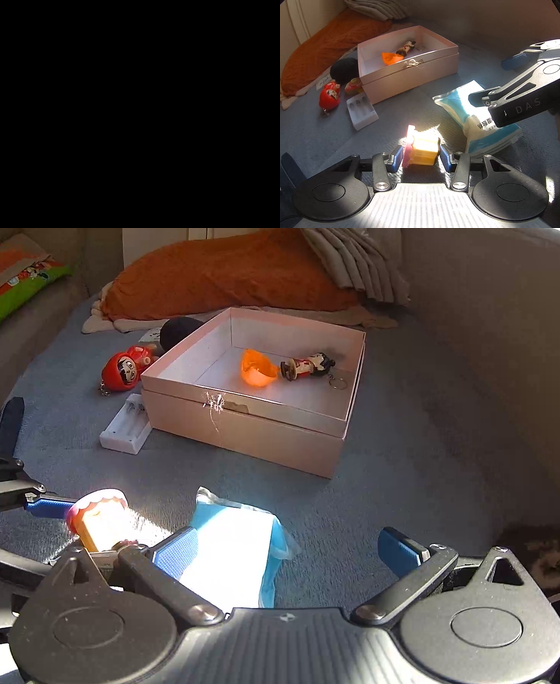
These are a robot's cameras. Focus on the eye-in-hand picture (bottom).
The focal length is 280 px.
**What's the camera's distance to the spot at pixel (230,242)? Tell me briefly.**
23.5 inches or so.

**Tell me the distance between the camera and the spot at pixel (175,647). Tell me briefly.**
1.7 inches, roughly.

**Is the spot at pixel (446,354) nearer than 10 inches to the camera or not?**
No

**i need the depth for the spot at pixel (142,348)
Tell me briefly.**
13.3 inches from the camera.

**Is the spot at pixel (231,261) at less than 9 inches from the camera?**
No

**When you look at this photo, can you tell me which of the two, the spot at pixel (61,433) or the spot at pixel (95,540), is positioned farther away from the camera that took it? Tell me briefly.**
The more distant is the spot at pixel (61,433).

